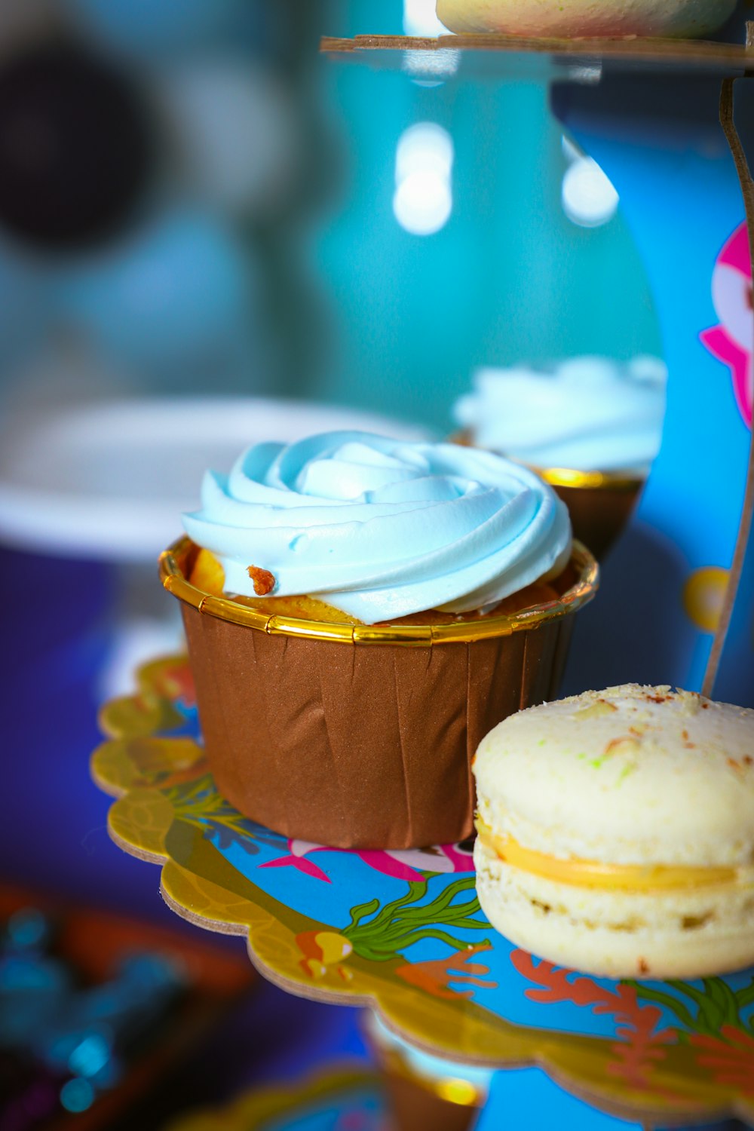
**Can you estimate how far the blue frosting swirl @ column 383, row 524 is from the cupcake @ column 371, row 629?**
About 1.7 centimetres apart.

**What depth does the camera see the blue frosting swirl @ column 383, row 524 at?**
It's 26.9 centimetres away.

**Of the gold cupcake wrapper @ column 380, row 632 and the blurred cupcake in background @ column 575, row 431, which is a longer way from the camera?**
The farther one is the blurred cupcake in background.

**Please report the distance between the lens and the cupcake @ column 371, row 629.**
It's 26.4 centimetres away.

**Is pixel column 624, row 161 in front of pixel column 713, row 972, as seen from the camera?**
nope

**What's the depth to the pleated paper cup @ column 364, row 708?**
About 27.2 centimetres from the camera.

**I'd like the distance from the camera to pixel column 557, row 780.**
24.1 centimetres.

**Pixel column 396, row 500 closer than 22 centimetres to the lens?**
nope

